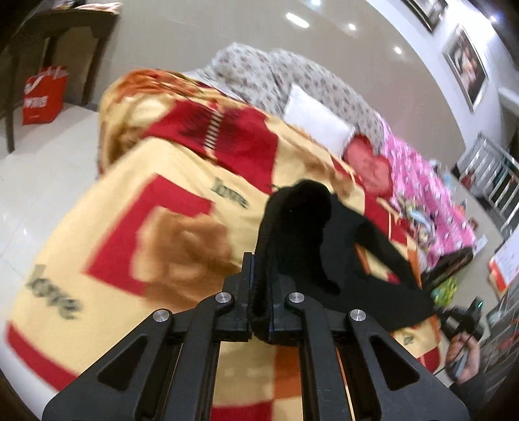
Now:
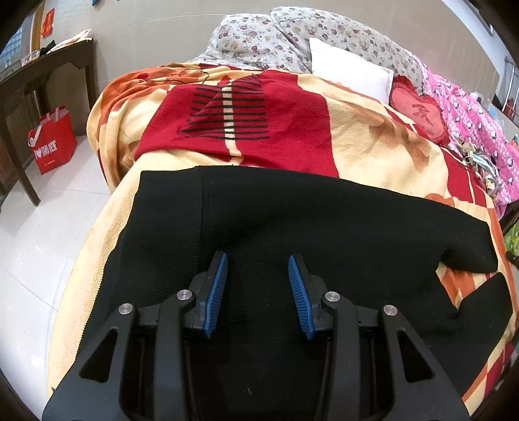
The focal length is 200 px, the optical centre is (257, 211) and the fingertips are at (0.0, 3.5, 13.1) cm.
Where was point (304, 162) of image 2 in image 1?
[251, 176]
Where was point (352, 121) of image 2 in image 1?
[292, 157]
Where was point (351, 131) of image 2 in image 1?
[290, 163]
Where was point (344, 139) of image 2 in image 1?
[283, 167]
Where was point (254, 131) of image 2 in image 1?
[226, 147]
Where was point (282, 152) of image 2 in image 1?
[240, 165]
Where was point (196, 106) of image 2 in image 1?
[192, 118]
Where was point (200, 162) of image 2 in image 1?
[189, 155]
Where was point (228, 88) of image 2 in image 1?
[216, 112]
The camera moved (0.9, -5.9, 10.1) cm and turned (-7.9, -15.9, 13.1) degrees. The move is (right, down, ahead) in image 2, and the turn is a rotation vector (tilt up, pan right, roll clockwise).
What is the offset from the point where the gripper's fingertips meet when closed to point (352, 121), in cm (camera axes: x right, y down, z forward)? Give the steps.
Same point in image 1: (292, 157)
Lens distortion: too large to triangulate
Depth ≈ 22.2 cm
Right of the camera ≈ 12.5 cm
Down from the camera ≈ -11.9 cm
From the fingertips = (right, down, depth) − fingertips = (12.5, -11.9, 22.2) − (0.0, 3.5, 13.1) = (12.5, -15.4, 9.1) cm
Between the fingers? no
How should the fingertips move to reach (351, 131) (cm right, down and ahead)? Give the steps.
Same point in image 1: (290, 163)
Lens distortion: too large to triangulate
Depth ≈ 22.5 cm
Right of the camera ≈ 12.3 cm
Down from the camera ≈ -10.5 cm
From the fingertips = (right, down, depth) − fingertips = (12.3, -10.5, 22.5) − (0.0, 3.5, 13.1) = (12.3, -14.0, 9.4) cm
Between the fingers? no
